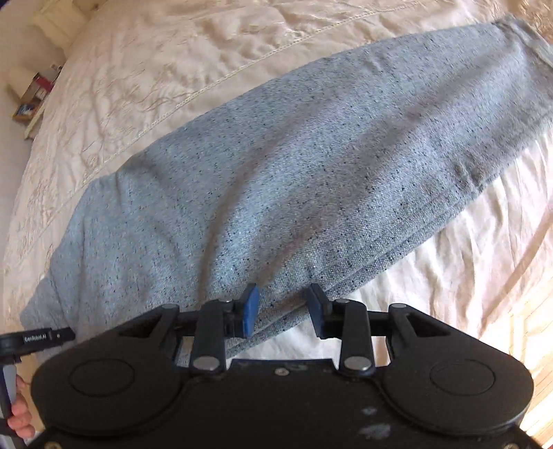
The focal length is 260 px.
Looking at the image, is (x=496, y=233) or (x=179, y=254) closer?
(x=496, y=233)

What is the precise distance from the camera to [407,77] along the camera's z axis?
0.187 meters

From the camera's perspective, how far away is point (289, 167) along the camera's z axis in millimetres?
195

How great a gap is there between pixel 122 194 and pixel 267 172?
0.167 meters

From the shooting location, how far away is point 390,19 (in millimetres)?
216

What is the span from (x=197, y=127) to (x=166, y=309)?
7.44 inches

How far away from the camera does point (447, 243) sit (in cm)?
15.5

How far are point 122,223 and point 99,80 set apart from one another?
0.469 meters

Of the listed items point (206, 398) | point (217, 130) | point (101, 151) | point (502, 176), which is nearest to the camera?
point (206, 398)

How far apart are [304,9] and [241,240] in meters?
0.330

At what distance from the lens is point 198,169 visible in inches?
8.70

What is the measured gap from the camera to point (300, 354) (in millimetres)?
166

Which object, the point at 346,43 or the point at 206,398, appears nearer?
the point at 206,398

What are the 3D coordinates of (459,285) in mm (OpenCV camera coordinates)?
(123, 39, 148)

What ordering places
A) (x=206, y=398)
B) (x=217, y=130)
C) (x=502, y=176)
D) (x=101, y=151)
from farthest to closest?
1. (x=101, y=151)
2. (x=217, y=130)
3. (x=502, y=176)
4. (x=206, y=398)

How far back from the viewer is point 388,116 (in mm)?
182

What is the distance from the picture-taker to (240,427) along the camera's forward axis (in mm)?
38

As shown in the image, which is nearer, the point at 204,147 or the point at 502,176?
the point at 502,176

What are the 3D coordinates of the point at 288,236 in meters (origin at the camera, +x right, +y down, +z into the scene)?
(0.003, 0.005, 0.181)

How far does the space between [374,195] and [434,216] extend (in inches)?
1.79

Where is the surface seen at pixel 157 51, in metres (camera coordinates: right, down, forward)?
(-0.226, -0.316, 0.342)

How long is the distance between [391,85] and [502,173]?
119 mm

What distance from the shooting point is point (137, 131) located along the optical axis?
286 mm
